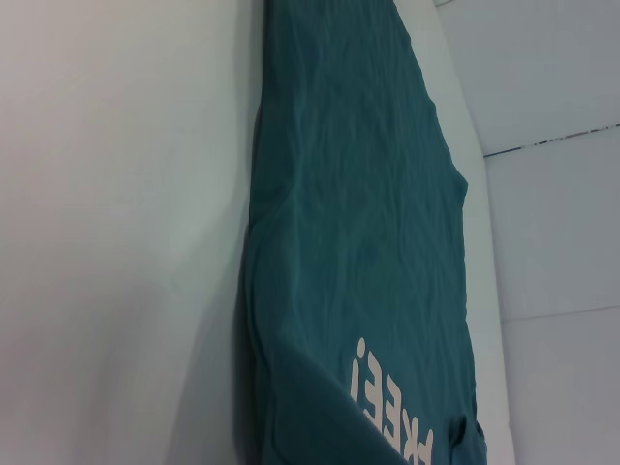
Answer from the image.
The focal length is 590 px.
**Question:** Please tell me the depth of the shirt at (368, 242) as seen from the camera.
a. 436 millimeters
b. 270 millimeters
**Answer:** a. 436 millimeters

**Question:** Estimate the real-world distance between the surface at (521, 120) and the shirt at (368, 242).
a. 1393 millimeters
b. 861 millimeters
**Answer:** b. 861 millimeters

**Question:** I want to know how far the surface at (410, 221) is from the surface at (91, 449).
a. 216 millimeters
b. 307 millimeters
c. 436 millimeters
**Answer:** c. 436 millimeters

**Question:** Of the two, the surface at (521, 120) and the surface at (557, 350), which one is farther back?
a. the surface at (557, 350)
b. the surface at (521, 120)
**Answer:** b. the surface at (521, 120)

